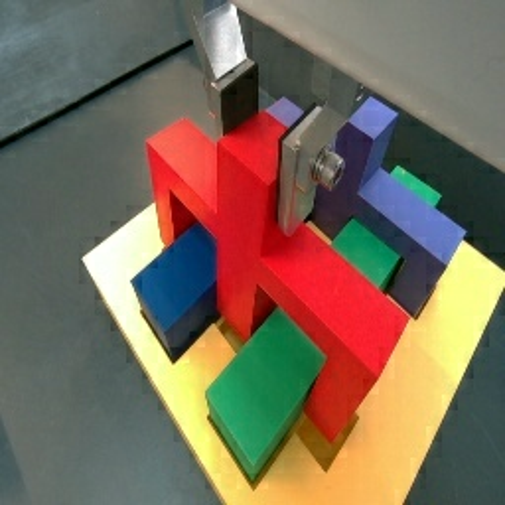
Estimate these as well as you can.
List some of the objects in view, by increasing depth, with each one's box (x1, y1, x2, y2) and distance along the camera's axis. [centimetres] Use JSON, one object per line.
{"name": "green block", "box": [205, 310, 325, 479], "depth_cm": 16.0}
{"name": "yellow wooden board", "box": [83, 205, 505, 505], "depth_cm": 17.2}
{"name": "blue block", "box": [132, 223, 219, 361], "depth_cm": 18.5}
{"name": "purple block", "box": [312, 97, 397, 239], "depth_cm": 18.8}
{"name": "blue block", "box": [357, 170, 466, 318], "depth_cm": 18.8}
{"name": "purple block", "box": [359, 170, 466, 266], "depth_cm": 19.9}
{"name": "green block", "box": [331, 219, 400, 290], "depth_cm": 20.4}
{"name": "green block", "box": [391, 166, 442, 207], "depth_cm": 23.8}
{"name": "purple block", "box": [266, 97, 304, 128], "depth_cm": 24.1}

